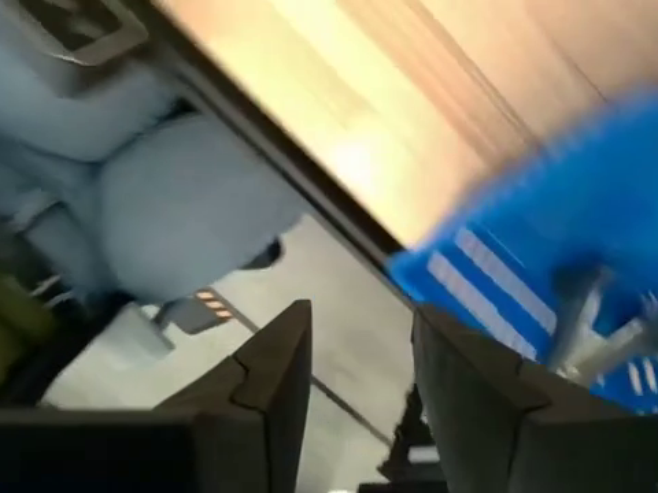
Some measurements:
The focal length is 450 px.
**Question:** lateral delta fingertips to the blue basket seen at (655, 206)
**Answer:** Right: 12.6 centimetres.

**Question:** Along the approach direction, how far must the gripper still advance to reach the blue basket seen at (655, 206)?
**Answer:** 8.1 centimetres.

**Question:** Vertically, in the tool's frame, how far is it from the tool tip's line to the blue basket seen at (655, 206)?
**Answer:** Up: 0.8 centimetres.

